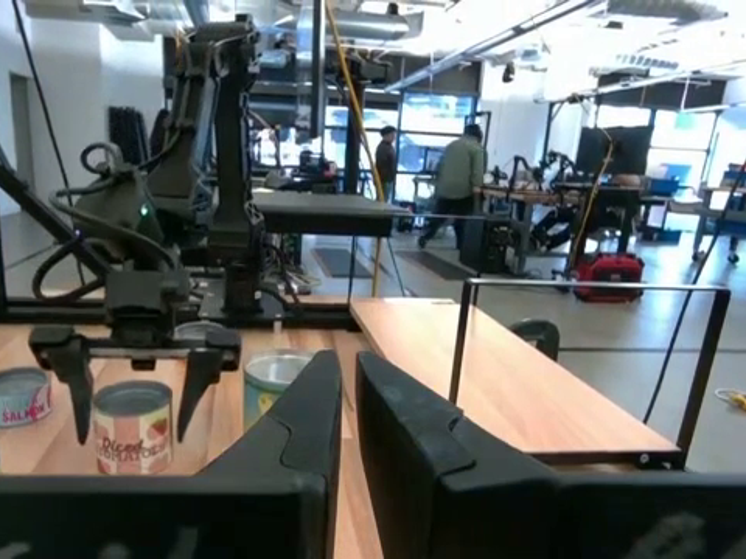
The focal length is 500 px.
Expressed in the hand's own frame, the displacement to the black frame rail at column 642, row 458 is 0.257 m right, 0.216 m down and 0.228 m forward.
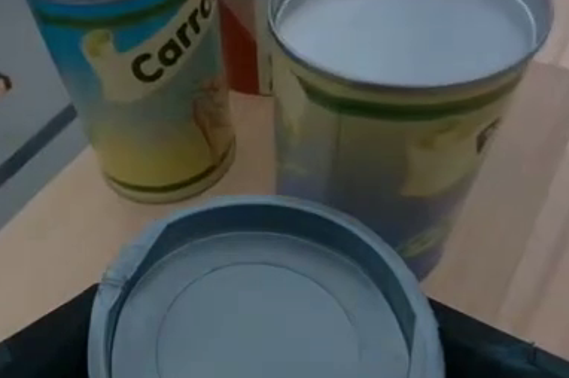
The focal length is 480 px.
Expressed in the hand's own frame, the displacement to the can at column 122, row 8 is 0.039 m left, 0.069 m up and 0.061 m forward.
